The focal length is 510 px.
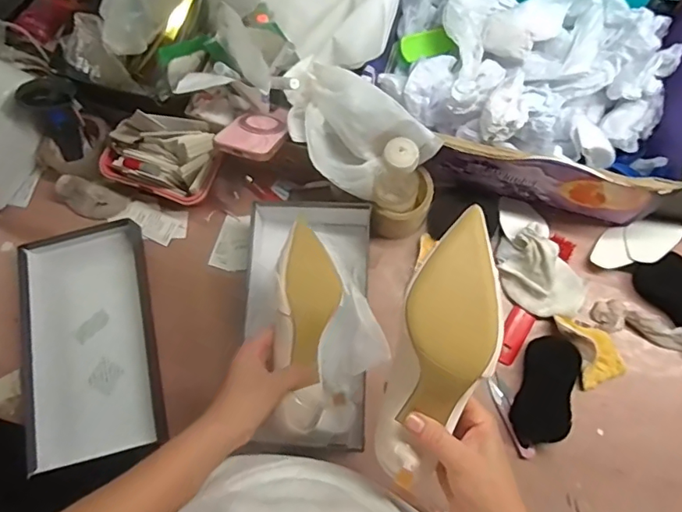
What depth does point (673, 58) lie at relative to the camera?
63.1 centimetres

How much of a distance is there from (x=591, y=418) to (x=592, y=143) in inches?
13.46

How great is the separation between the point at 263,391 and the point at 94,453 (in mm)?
279

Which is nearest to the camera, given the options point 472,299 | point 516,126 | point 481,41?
point 472,299

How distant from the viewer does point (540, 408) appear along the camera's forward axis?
0.64m

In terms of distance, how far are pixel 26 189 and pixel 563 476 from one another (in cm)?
84.4

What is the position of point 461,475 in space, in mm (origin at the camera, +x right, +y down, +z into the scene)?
(94, 170, 406)

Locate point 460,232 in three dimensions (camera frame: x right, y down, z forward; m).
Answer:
(0.094, -0.019, 0.400)

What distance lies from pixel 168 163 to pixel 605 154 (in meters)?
0.58

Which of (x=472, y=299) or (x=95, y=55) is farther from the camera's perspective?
(x=95, y=55)

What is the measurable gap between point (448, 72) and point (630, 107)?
0.795 feet

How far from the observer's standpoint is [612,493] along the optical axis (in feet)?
2.08

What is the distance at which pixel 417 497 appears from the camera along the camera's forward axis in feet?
2.07

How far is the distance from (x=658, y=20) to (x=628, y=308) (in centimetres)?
39.5

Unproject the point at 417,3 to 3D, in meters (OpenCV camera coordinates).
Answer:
(0.104, -0.340, 0.676)

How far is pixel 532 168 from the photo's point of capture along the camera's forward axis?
0.64 meters

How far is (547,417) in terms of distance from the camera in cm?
63.6

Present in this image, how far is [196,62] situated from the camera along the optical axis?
2.260ft

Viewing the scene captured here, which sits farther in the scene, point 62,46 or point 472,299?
point 62,46

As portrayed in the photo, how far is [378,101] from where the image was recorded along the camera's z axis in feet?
1.95

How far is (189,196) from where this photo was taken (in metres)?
0.71

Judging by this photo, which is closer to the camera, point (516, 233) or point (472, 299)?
point (472, 299)

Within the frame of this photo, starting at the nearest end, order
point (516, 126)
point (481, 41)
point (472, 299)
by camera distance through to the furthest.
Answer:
1. point (472, 299)
2. point (516, 126)
3. point (481, 41)
